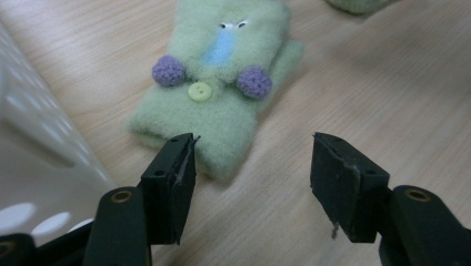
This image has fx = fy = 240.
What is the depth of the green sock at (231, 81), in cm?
12.6
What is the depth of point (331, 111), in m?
0.132
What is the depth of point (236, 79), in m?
0.119
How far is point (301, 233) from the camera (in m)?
0.103
